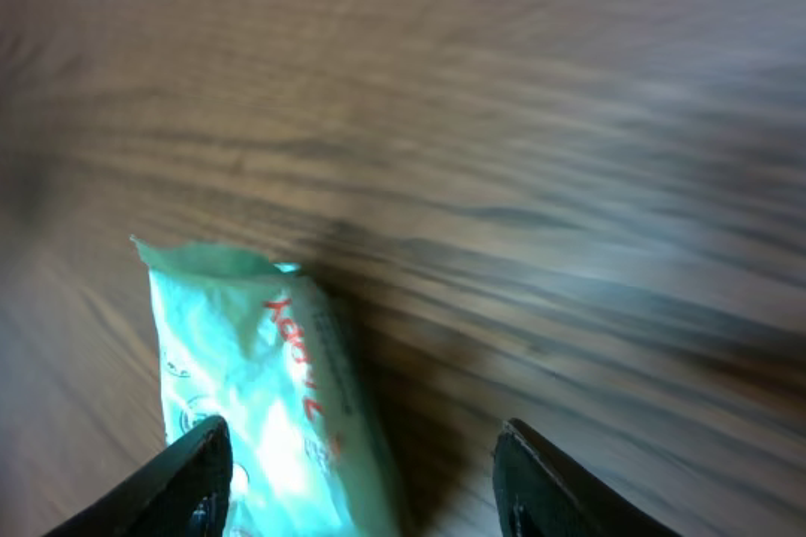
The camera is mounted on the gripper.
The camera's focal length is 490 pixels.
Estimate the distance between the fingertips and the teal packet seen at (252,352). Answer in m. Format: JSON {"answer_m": 0.047}
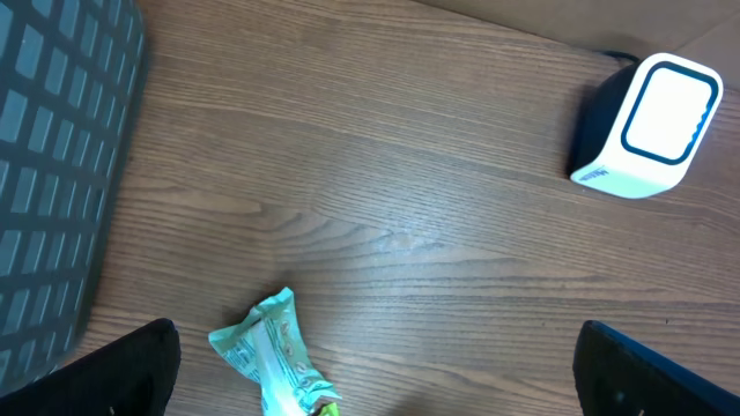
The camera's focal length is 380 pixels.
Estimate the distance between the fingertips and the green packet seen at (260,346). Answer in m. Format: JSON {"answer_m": 0.250}
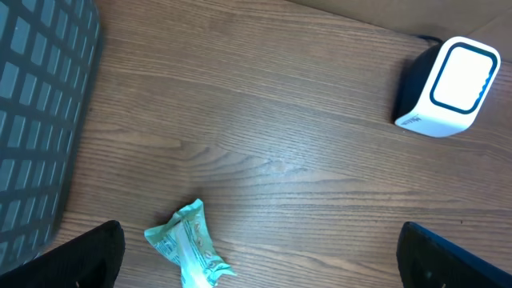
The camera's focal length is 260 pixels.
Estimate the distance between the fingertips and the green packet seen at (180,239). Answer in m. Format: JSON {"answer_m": 0.250}
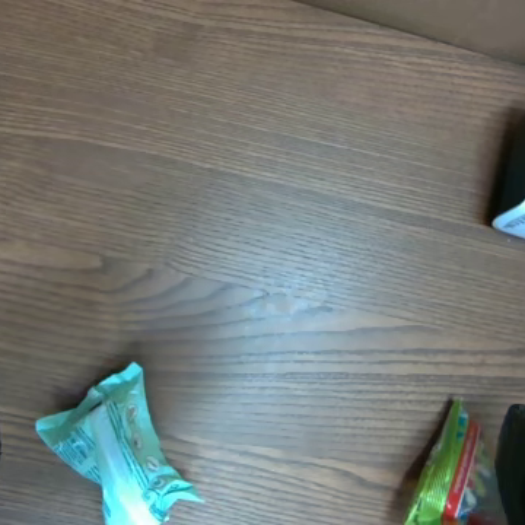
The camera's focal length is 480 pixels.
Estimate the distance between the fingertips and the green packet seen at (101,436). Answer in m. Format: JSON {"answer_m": 0.249}
